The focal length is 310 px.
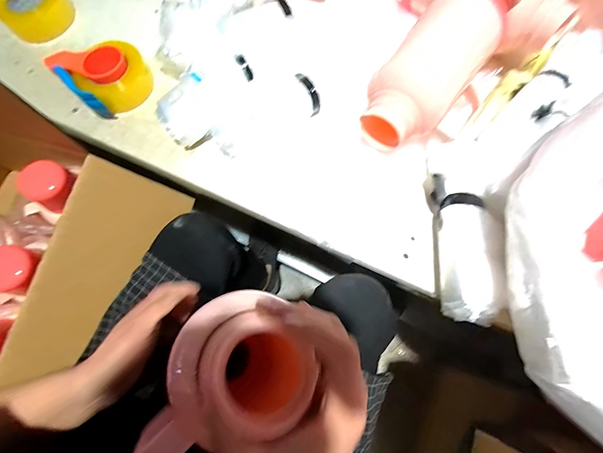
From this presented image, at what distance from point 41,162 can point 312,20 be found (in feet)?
1.734

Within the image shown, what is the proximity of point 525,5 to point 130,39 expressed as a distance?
0.742 metres

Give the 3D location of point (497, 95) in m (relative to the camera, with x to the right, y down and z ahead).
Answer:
(0.336, -0.225, 0.525)

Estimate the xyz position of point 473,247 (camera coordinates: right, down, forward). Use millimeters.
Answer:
(233, 29, 414)

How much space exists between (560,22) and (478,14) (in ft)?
0.396

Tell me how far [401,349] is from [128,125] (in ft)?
3.039

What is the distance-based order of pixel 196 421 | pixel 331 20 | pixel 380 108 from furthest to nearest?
pixel 331 20 → pixel 380 108 → pixel 196 421

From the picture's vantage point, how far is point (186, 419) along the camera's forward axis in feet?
0.755

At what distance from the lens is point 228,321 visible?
23.4 cm

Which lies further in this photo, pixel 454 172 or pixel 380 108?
pixel 454 172

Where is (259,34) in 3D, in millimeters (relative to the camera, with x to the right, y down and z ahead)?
(-73, -334, 533)

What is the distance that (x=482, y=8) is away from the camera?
460 millimetres

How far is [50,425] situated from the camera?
29.3cm

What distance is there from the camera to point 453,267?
423mm

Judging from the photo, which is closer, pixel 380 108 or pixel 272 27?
pixel 380 108

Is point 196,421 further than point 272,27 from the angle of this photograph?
No

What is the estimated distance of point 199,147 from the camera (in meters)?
0.538

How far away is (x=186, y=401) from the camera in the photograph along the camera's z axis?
233mm

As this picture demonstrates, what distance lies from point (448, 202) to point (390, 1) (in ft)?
1.377

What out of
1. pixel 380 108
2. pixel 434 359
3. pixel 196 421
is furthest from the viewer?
pixel 434 359

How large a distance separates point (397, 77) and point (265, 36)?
0.246 m

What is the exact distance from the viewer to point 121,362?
12.04 inches

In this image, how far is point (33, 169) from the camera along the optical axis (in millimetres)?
512
